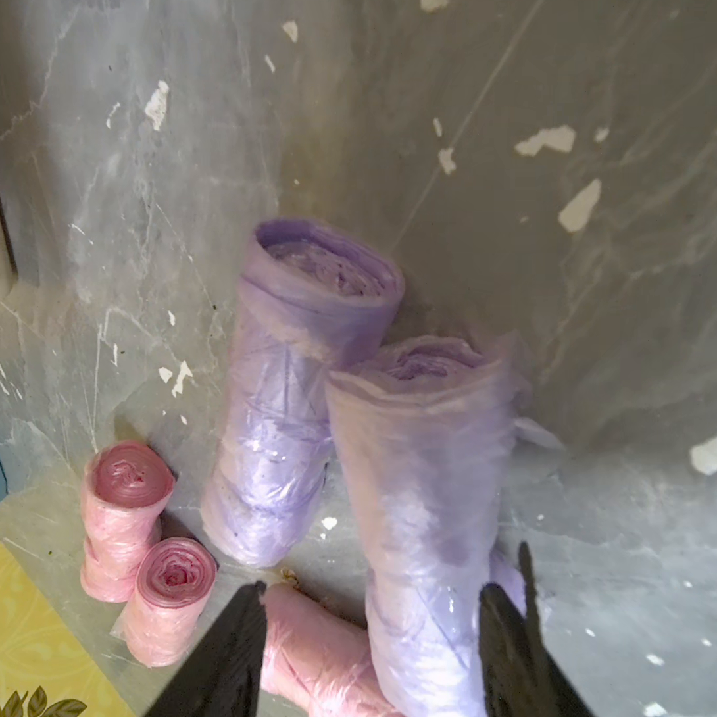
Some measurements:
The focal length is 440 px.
gripper-frame up/down to the lilac roll near (318, 289) = 5.7 centimeters up
